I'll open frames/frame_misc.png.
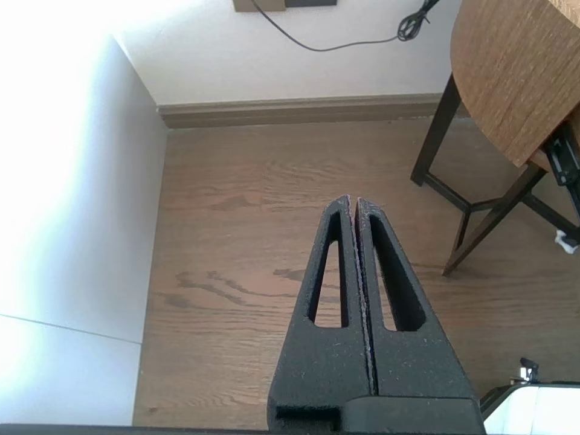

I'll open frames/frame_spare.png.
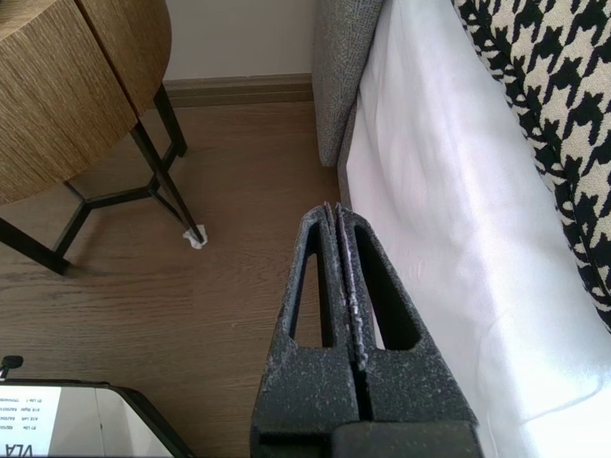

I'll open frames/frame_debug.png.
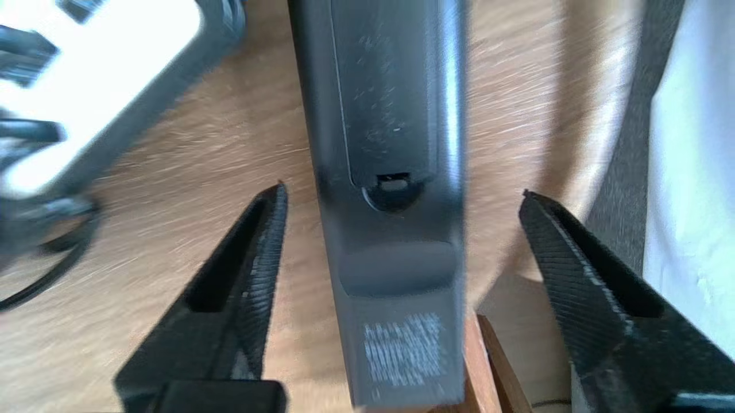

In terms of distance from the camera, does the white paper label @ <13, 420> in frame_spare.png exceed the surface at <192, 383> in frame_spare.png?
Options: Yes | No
No
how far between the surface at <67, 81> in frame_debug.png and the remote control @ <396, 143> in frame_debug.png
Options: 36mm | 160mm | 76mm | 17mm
76mm
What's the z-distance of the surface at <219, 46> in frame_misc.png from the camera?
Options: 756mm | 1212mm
756mm
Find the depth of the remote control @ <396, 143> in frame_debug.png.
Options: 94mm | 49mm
94mm
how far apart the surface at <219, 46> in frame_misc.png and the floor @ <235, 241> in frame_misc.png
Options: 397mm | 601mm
397mm
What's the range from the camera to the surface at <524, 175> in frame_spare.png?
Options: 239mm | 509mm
239mm
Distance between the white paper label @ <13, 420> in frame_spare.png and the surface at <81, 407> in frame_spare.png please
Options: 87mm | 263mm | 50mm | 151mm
87mm
